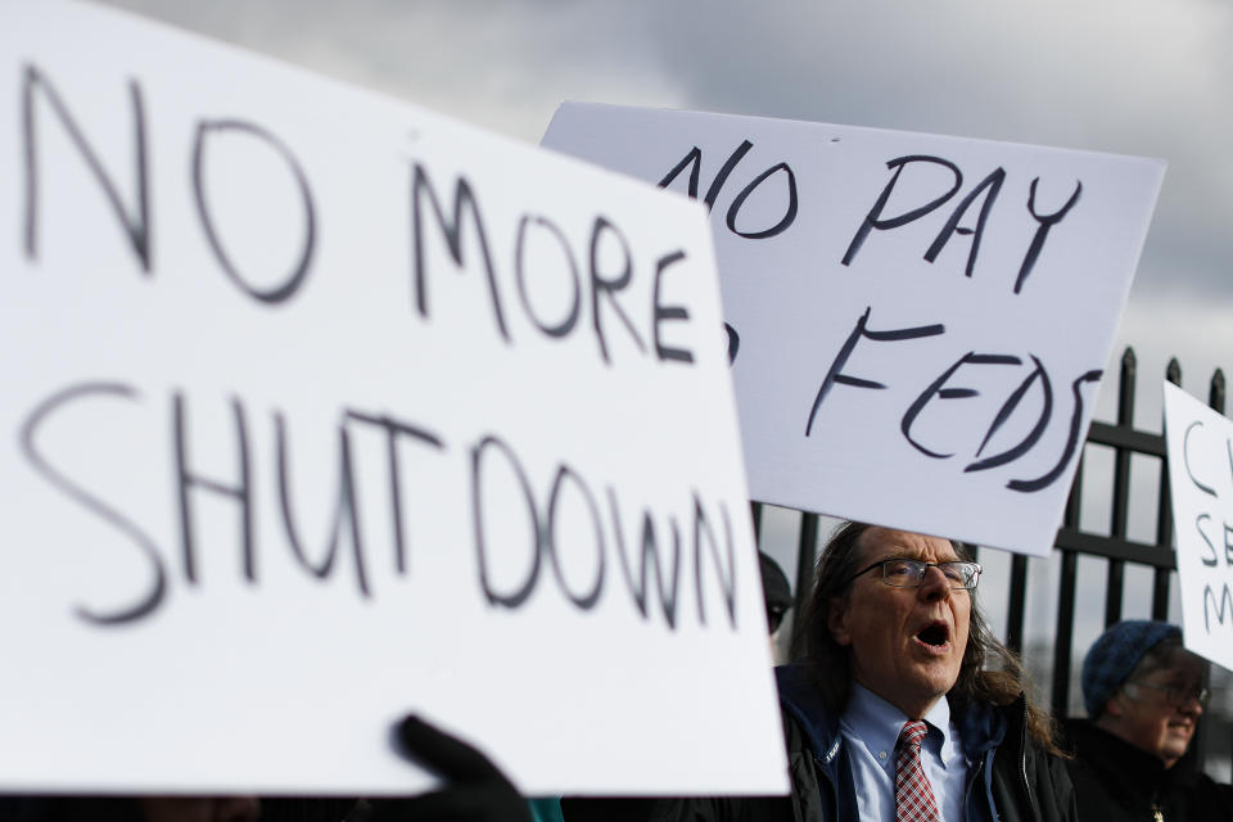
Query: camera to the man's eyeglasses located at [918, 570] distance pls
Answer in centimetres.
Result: Close to 284.6 cm.
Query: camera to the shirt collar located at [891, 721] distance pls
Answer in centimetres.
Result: Close to 273.0 cm.
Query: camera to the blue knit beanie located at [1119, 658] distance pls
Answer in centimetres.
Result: Close to 364.1 cm.
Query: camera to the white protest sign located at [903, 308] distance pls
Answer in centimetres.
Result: Close to 216.9 cm.
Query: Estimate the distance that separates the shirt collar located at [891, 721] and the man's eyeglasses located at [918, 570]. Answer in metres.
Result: I get 0.219 m.
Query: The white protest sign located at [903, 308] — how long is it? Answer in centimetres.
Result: Maybe 60.1 cm.
